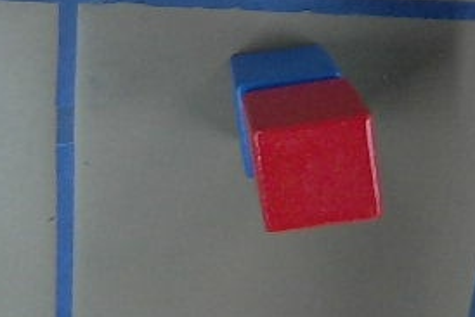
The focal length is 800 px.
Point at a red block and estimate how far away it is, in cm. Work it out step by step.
Location: (311, 129)
Endpoints: (304, 83), (324, 223)
Size in the image = √((324 - 304)² + (223 - 83)²) = 141 px
Actual size ≈ 6.4 cm
Depth = focal length × actual size / size in the image = 800 × 6.4 / 141 = 36.3 cm
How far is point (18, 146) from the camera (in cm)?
44.3
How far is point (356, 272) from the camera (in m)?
0.456
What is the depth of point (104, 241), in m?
0.459
